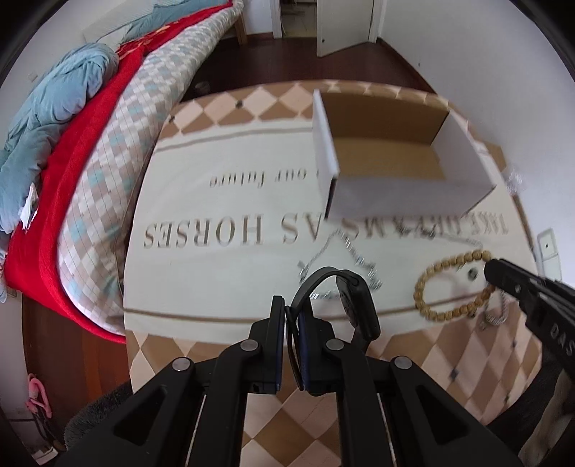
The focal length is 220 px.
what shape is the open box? it's rectangular, with straight sides and an open top.
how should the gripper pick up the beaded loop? gently, without tugging the string
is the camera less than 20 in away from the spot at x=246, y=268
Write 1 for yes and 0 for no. 1
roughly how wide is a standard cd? a standard cd is about 12 cm across.
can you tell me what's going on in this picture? two black robot grippers are working over a table with a pale printed middle and a brown and cream diamond pattern around it. one holds a dark curved band and the other is at a string of tan beads, with an open box sitting nearby. there's patterned and red fabric off to the left.
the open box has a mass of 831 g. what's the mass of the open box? the open box has a mass of 831 g.
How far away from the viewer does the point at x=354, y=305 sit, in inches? 4.4 in
